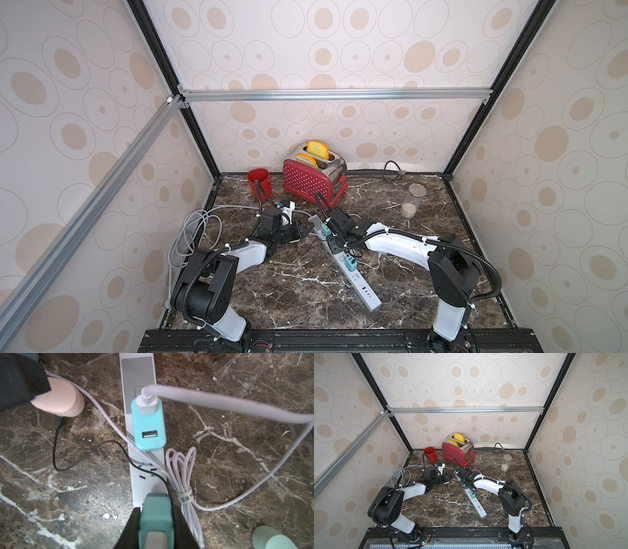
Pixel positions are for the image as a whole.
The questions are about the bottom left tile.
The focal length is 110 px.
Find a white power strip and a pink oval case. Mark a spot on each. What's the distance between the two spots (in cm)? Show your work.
White power strip: pixel (137, 370), depth ≈ 13.8 cm
Pink oval case: pixel (57, 399), depth ≈ 13.6 cm
Gap in the image plane ≈ 10.4 cm
Depth gap = 13.8 − 13.6 = 0.2 cm
Straight-line distance = √(gap in the image plane² + depth gap²) = √(10.4² + 0.2²) = 10.4 cm
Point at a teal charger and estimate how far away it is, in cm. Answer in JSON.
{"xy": [156, 522], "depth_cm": 7.8}
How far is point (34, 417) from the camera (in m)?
0.160
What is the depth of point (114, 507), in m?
0.159
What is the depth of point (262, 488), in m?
0.167
